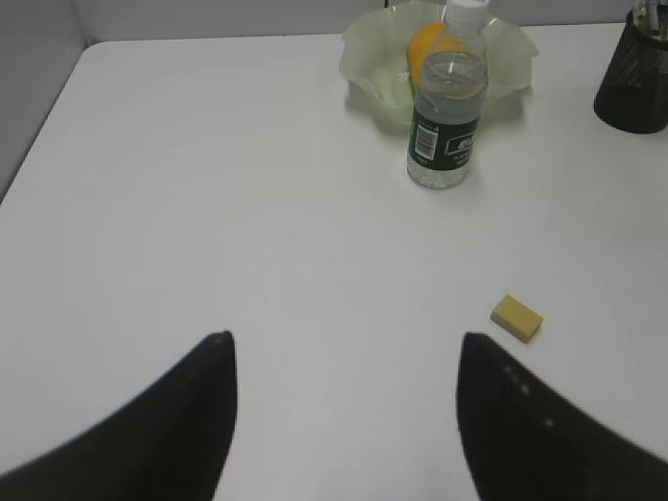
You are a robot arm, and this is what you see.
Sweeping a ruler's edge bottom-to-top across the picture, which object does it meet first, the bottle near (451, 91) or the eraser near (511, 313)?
The eraser.

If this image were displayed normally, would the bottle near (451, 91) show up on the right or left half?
Right.

